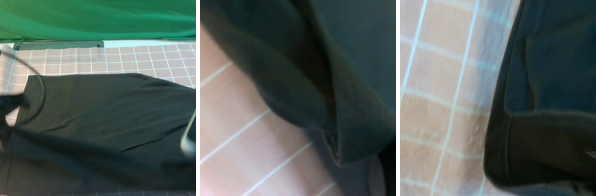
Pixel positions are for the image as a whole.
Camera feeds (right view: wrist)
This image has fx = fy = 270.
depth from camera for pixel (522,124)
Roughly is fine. around 230 mm
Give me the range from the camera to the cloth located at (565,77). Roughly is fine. around 224 mm
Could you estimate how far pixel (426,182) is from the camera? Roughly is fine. around 265 mm
